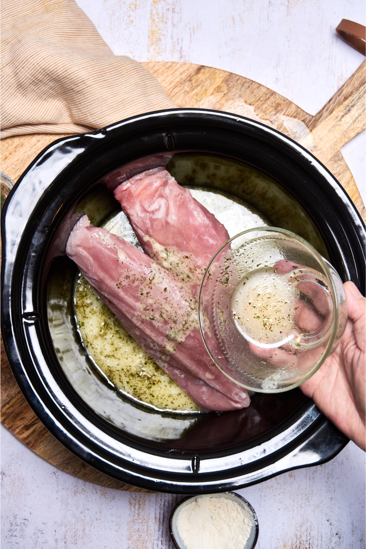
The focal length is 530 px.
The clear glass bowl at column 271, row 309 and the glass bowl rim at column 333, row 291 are 5.8 cm apart.
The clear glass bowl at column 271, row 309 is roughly 13.5 cm across.
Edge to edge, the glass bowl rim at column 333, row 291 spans 12.3 cm.
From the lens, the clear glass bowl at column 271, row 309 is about 43.1 cm away.
